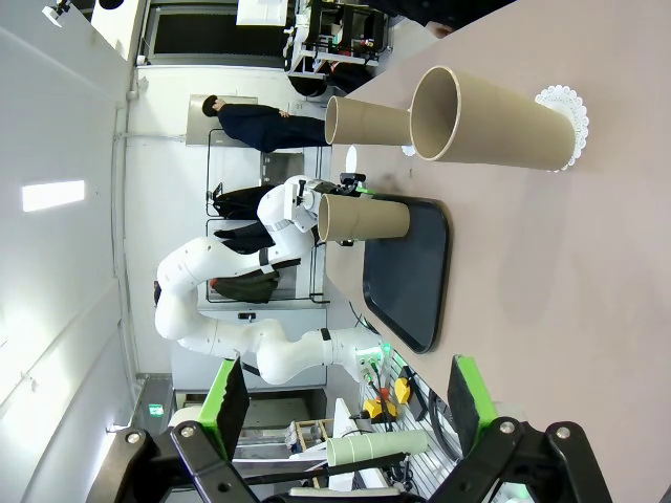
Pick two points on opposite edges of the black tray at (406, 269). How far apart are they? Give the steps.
Physical size ≈ 26.6 cm
Opposite edges: (398, 335), (413, 198)
Size in the image = √((413 − 398)² + (335 − 198)²) = 138 px
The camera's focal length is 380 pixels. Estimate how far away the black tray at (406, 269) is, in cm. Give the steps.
Depth = focal length × physical size ÷ size in the image = 380 × 26.6 ÷ 138 = 73.2 cm
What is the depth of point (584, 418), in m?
0.30
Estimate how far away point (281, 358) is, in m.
1.07
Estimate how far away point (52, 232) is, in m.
2.34
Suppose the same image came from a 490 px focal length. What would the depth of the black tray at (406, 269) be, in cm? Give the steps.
Depth = focal length × physical size ÷ size in the image = 490 × 26.6 ÷ 138 = 94.4 cm
